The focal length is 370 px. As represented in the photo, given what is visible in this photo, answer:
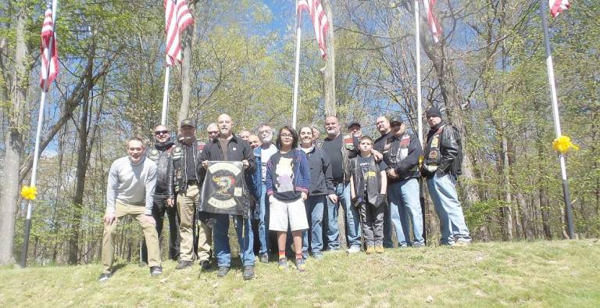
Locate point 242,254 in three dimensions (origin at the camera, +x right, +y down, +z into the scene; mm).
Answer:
(-852, 1489, 5469)

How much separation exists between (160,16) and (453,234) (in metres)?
14.1

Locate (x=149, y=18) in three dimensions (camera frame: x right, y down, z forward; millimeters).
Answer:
(-5648, -5090, 13844)

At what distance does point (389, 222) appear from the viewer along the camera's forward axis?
6.41m

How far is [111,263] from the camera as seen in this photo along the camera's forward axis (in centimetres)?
604

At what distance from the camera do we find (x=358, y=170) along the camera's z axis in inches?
241

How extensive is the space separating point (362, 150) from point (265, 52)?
1405cm

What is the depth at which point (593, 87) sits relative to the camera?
33.1ft

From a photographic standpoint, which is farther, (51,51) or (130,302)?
(51,51)

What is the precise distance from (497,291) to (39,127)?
32.2 ft

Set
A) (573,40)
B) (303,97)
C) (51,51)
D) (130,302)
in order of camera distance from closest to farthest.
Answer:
(130,302), (51,51), (573,40), (303,97)

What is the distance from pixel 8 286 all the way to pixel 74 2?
9.03 meters

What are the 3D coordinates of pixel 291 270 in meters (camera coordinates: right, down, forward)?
(-0.13, 1.71, 5.39)

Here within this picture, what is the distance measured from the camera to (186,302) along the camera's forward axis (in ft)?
16.0

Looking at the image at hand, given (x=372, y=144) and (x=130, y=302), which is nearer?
(x=130, y=302)

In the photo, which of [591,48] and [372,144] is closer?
[372,144]

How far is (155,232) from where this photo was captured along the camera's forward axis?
19.9ft

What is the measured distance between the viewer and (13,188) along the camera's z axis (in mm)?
9969

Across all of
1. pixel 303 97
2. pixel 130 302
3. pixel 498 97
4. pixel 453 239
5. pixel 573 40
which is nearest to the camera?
pixel 130 302

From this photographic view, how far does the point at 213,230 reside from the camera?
5480 millimetres

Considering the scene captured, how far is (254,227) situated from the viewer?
20.8 ft

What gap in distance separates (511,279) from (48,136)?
15238 mm

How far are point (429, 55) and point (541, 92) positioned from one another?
368 cm
